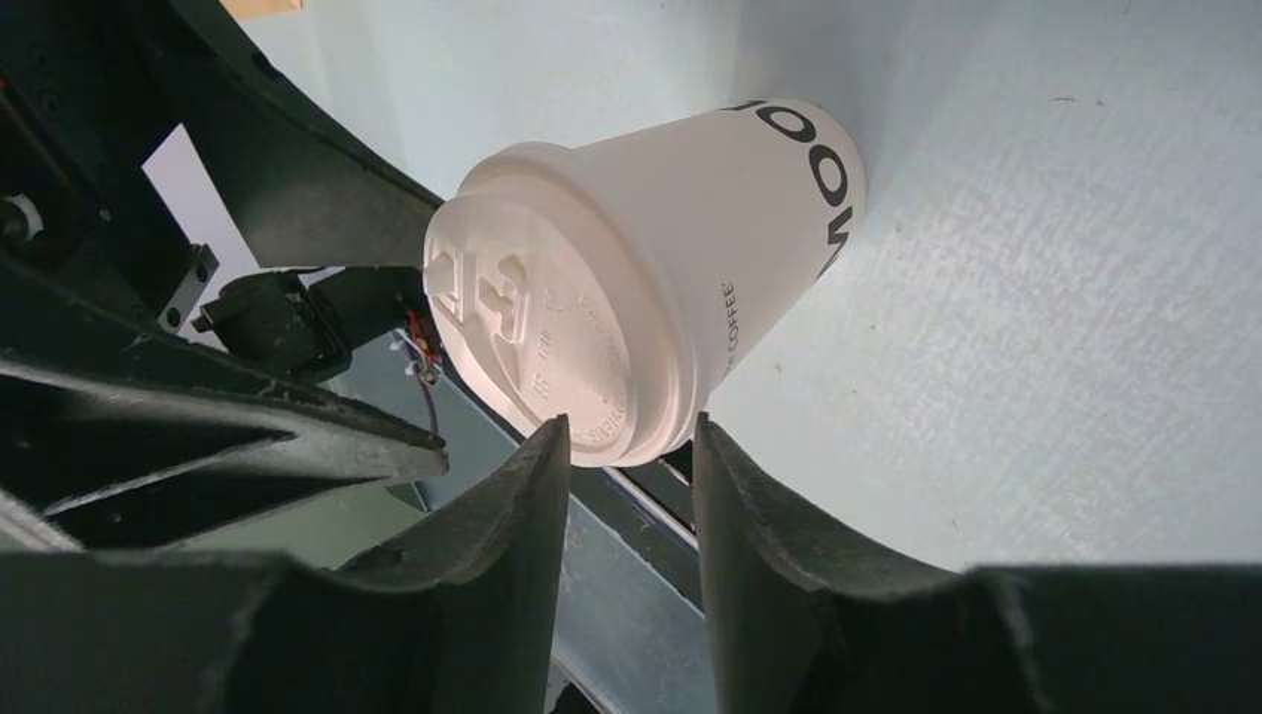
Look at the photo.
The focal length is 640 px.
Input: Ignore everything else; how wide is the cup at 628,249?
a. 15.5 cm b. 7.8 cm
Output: b. 7.8 cm
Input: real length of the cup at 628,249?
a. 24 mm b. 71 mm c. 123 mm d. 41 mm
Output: c. 123 mm
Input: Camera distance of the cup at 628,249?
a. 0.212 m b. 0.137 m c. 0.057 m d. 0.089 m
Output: b. 0.137 m
